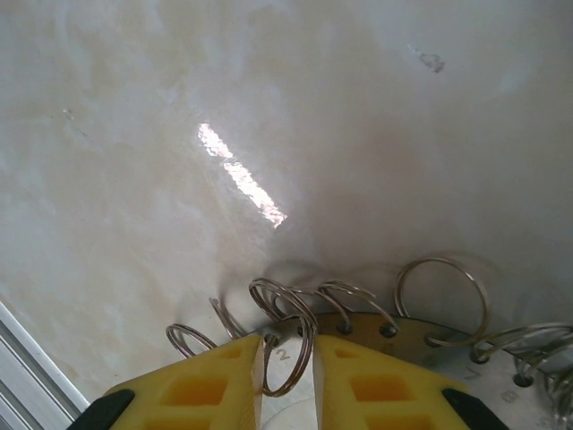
In terms of depth, which comes first from the camera: pixel 296,236 or pixel 24,348? Answer in JSON.
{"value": "pixel 296,236"}

How far does pixel 539,375 lie from the point of view of this shot? I need it in centimeters. Roughly is fine. Answer in JSON.
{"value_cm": 9}

What's the additional depth of pixel 285,71 compared with pixel 447,382? I need it in centimeters. Roughly is fine. Answer in JSON.
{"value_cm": 2}

From this vantage point, how far off is the plate at pixel 407,336? I need it in centimeters. Roughly is fine. Answer in JSON.
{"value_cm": 9}

Which object lies further away from the lens, pixel 83,283 or pixel 508,269? Answer in JSON.
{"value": "pixel 83,283"}

